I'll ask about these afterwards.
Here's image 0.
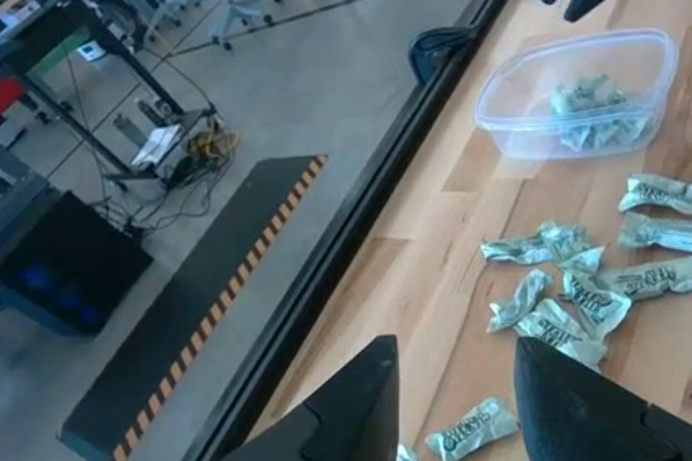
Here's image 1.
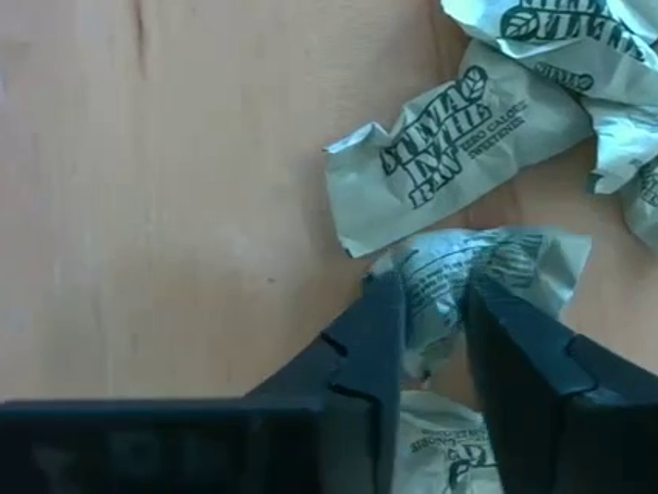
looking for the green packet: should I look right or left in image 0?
right
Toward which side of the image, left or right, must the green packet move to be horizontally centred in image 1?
left
